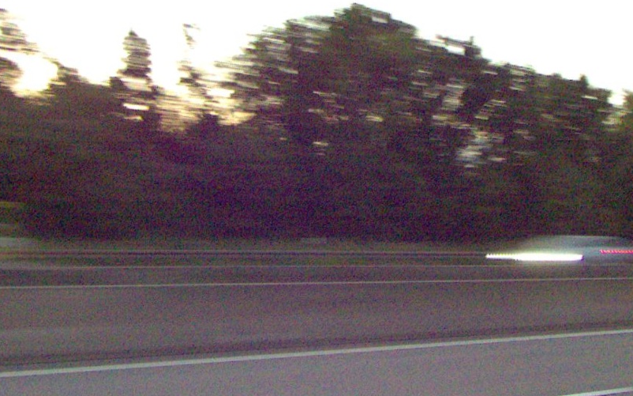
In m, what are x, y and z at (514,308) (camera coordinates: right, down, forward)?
(3.36, 1.81, 13.27)

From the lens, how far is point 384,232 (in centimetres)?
4479

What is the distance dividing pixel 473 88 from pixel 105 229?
24.4 metres

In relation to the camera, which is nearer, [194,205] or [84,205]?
[84,205]

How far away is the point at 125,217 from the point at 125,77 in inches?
414

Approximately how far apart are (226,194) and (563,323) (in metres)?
29.1

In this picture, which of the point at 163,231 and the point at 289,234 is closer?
the point at 163,231

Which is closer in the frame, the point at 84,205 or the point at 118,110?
the point at 84,205

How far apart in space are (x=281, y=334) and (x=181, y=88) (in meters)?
34.3

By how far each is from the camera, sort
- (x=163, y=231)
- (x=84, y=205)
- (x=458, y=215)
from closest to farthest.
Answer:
(x=84, y=205) → (x=163, y=231) → (x=458, y=215)

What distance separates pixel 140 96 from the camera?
139 feet

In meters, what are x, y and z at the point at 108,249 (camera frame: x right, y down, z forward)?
(-7.99, 1.90, 29.43)

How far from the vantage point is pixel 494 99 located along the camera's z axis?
163 ft

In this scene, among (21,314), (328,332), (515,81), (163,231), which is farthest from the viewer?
(515,81)

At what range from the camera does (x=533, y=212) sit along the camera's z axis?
52.0 m

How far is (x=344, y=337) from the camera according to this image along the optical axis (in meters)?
11.1

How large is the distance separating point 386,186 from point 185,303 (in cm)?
3462

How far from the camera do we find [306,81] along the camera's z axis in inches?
1842

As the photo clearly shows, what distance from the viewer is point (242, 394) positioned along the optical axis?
7.37m

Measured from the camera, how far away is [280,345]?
1059 centimetres

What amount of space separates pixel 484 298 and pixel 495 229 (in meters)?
40.0

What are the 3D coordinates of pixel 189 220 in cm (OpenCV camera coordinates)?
(-639, 109, 3863)

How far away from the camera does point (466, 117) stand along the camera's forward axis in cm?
4941
